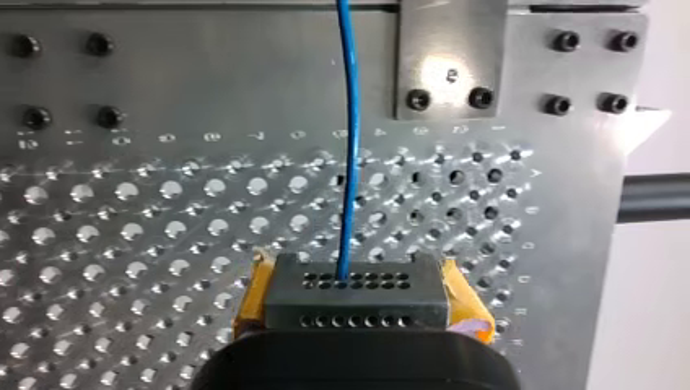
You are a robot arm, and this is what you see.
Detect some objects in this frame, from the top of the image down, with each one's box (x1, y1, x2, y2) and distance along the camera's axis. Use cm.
1. metal bracket: [395, 0, 508, 120], 22.6 cm
2. perforated metal plate: [0, 10, 646, 390], 22.7 cm
3. black screw: [552, 31, 579, 52], 23.5 cm
4. black screw: [609, 31, 640, 52], 23.5 cm
5. black screw: [85, 32, 116, 57], 20.9 cm
6. black screw: [10, 34, 42, 58], 20.6 cm
7. black screw: [469, 88, 495, 109], 23.3 cm
8. black screw: [407, 89, 431, 112], 22.9 cm
9. black screw: [599, 94, 628, 114], 24.6 cm
10. black screw: [544, 96, 571, 117], 24.3 cm
11. black screw: [96, 106, 124, 130], 21.8 cm
12. black screw: [23, 107, 52, 130], 21.4 cm
13. black rod: [618, 174, 690, 224], 30.1 cm

